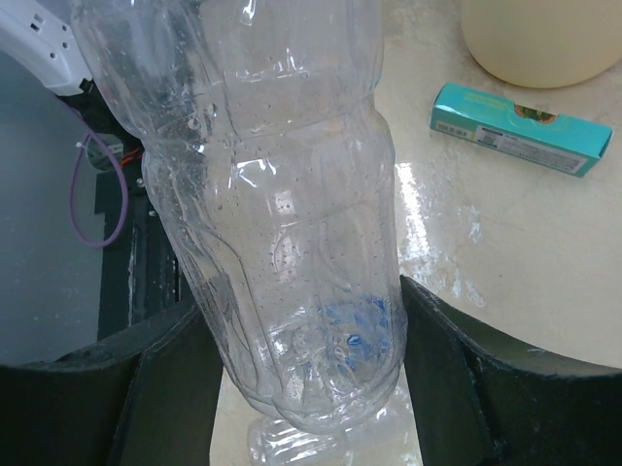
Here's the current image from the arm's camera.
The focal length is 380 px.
If I'm looking through this camera, how far away is pixel <464, 433>? -> 79 mm
Roughly how far is pixel <51, 416> from pixel <439, 353> in the actual scene? -> 80 mm
Depth estimate for pixel <606, 45>, please. -> 393 mm
whats closer to the camera pixel <439, 353> or pixel <486, 229> -> pixel <439, 353>
How far apart, point to point, are pixel <320, 447> and pixel <464, 433>? -> 391 mm
Which one's nearer, pixel <51, 416> or pixel <320, 447>? -> pixel <51, 416>
What's the camera depth reading for pixel <446, 178>? -> 475 mm
